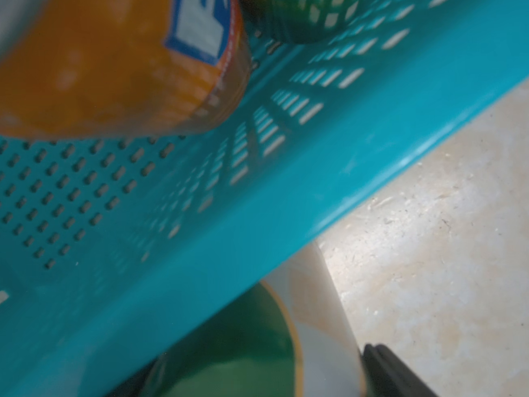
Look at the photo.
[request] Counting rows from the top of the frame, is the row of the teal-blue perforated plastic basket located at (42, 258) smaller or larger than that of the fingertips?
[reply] Smaller
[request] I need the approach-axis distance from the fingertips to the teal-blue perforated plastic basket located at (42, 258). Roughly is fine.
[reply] 3 inches
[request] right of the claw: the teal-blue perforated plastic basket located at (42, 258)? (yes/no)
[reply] No
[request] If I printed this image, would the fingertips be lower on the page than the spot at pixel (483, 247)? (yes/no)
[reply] Yes
